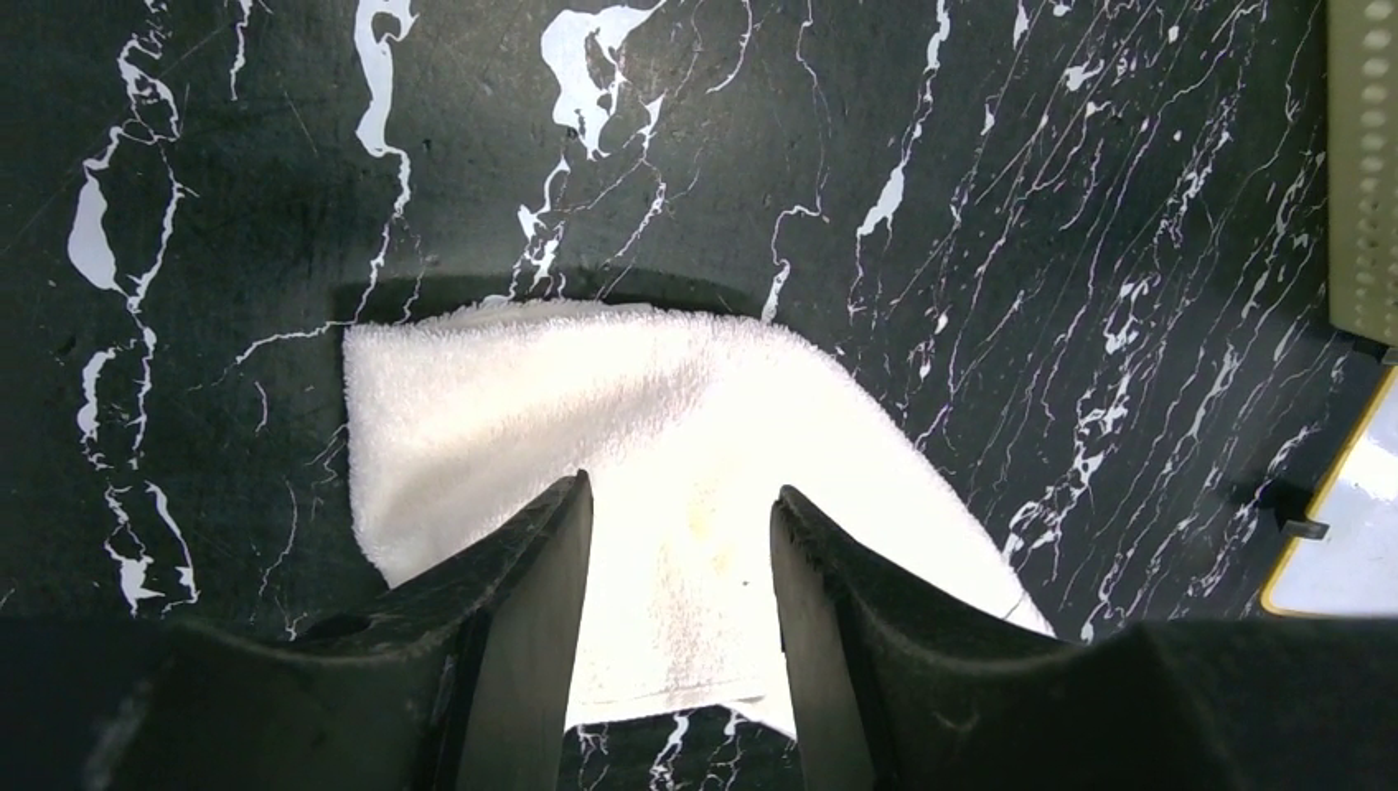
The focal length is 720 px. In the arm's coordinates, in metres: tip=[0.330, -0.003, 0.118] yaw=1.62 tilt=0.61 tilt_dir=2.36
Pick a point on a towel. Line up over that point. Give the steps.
Towel: pixel (511, 394)
Going straight down, the gripper lands at: (560, 357)
Offset right in the image ~ -0.015 m
Offset up in the image ~ -0.009 m
Image right, in the arm's axes = (cos(yaw), sin(yaw)) = (cos(1.62), sin(1.62)) = (-0.049, 0.999)
Image up, in the arm's axes = (-sin(yaw), cos(yaw)) = (-0.999, -0.049)
Move = offset right * image right + offset up * image up = -0.015 * (-0.049, 0.999) + (-0.009) * (-0.999, -0.049) = (0.010, -0.015) m
Target = tip + move = (0.330, -0.003) + (0.010, -0.015) = (0.340, -0.018) m
Length of the move = sqrt(0.010**2 + (-0.015)**2) = 0.018 m
Lined up to begin with (within 0.02 m)? 0.018 < 0.02, so yes
